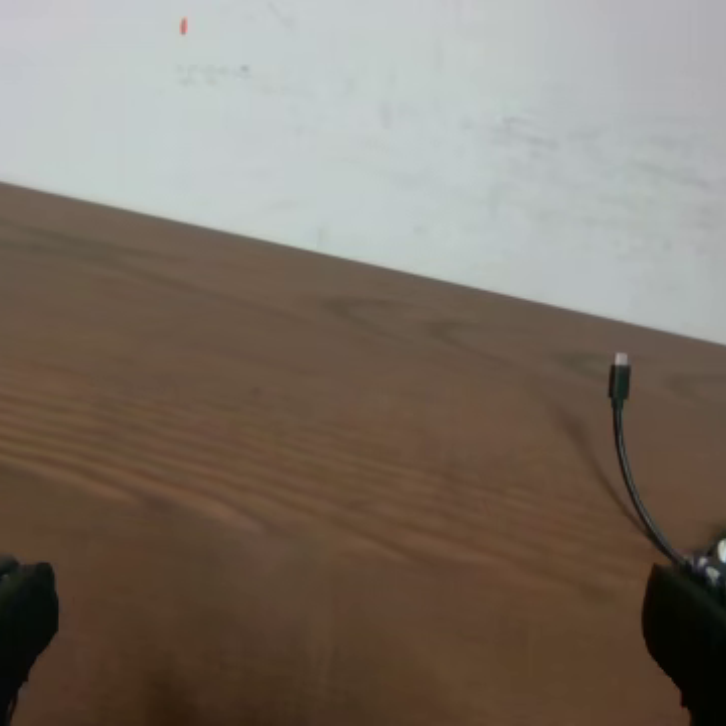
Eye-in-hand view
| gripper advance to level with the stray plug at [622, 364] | 0.277 m |
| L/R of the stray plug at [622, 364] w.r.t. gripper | Right |
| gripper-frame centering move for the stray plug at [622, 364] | Right 0.159 m / down 0.098 m |
